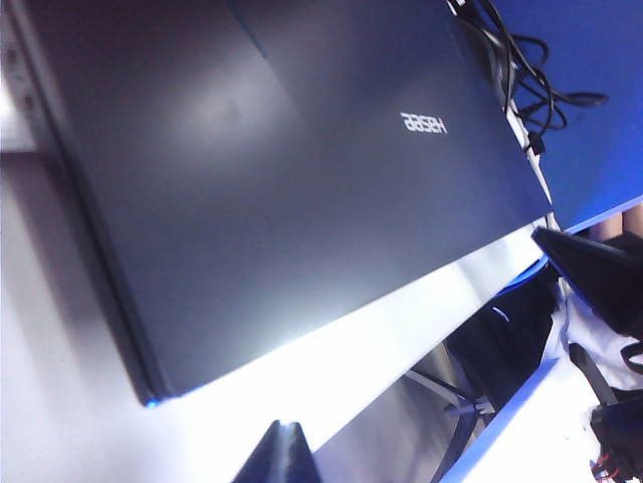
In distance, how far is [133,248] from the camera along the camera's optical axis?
9.8 cm

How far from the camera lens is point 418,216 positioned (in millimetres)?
198

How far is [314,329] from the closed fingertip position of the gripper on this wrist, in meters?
0.036

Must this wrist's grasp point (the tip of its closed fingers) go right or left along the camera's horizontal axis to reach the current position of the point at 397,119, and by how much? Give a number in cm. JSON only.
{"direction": "right", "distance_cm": 4.2}

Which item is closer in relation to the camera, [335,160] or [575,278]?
[335,160]

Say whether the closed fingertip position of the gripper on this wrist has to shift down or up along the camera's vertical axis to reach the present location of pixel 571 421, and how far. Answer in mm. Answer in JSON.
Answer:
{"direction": "down", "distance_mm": 128}

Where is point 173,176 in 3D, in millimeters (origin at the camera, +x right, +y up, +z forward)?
(-39, 16, 113)

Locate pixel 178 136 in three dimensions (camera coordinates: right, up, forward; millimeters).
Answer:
(-40, 28, 120)

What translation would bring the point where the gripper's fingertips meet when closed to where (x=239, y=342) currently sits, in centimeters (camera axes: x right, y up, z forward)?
(-1.2, 1.4, 1.3)

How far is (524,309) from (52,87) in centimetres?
115.1

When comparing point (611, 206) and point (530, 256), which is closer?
point (530, 256)

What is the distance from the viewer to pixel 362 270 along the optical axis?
0.154 meters

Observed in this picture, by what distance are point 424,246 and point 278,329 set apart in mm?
93

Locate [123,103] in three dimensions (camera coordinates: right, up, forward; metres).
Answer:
(-0.050, 0.034, 0.112)

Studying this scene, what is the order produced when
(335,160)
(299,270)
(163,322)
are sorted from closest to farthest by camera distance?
1. (163,322)
2. (299,270)
3. (335,160)

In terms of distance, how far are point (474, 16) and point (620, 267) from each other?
0.398 meters

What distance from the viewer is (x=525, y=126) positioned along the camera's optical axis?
2.149 ft

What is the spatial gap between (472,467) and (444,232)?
7.11 inches

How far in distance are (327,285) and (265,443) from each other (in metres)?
0.058

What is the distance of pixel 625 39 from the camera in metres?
0.618

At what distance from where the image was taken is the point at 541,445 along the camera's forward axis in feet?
1.212

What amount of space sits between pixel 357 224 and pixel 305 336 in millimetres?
53

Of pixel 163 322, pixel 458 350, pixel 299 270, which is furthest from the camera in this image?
pixel 458 350

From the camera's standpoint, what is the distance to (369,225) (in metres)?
0.168

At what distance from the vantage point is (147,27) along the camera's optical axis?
0.128 meters

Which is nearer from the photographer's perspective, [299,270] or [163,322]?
[163,322]

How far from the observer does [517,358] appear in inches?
44.73
